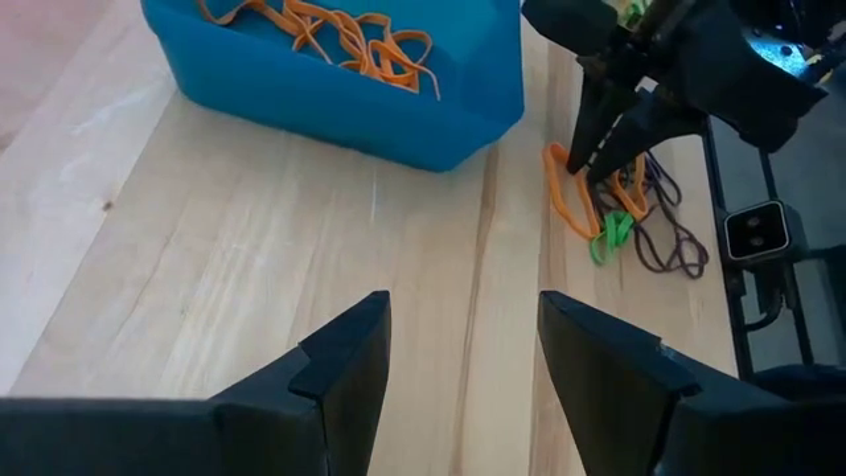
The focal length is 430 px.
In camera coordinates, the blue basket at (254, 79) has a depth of 8.1 in.
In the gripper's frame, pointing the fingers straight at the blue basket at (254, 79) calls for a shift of 3.7 in left and 2.3 in up.
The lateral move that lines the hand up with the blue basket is 3.7 in left.
